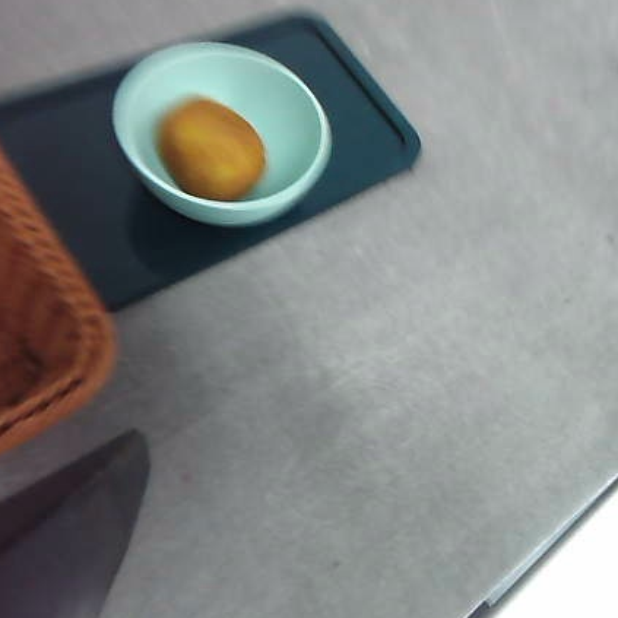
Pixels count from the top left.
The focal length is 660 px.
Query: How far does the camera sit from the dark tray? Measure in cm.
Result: approx. 40.3 centimetres
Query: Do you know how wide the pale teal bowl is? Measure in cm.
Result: approx. 12.7 centimetres
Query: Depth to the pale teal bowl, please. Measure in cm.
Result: approx. 43.3 centimetres
